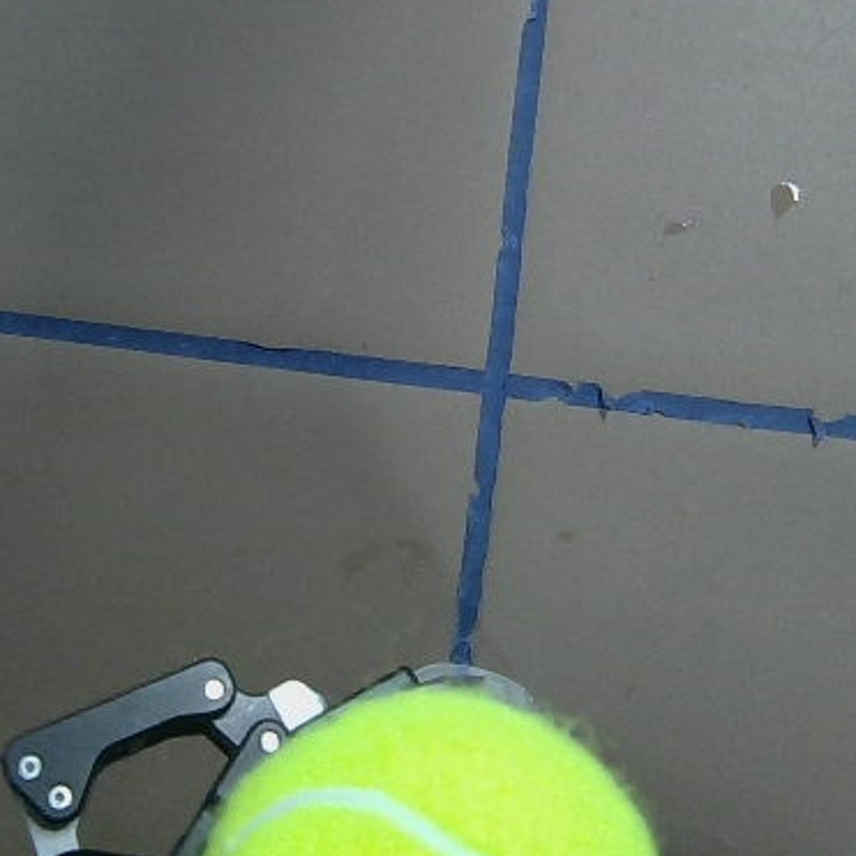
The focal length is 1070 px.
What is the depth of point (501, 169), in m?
0.455
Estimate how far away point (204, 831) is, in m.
0.251
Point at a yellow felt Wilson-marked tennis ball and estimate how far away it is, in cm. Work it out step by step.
Pixel: (437, 806)
Endpoints: (224, 806), (635, 806)
Span in pixels = 635 - 224 = 411 px
Real span ≈ 6.7 cm
Distance = focal length · real span / span in pixels = 1070 · 6.7 / 411 = 17.4 cm
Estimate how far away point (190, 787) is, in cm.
43.1
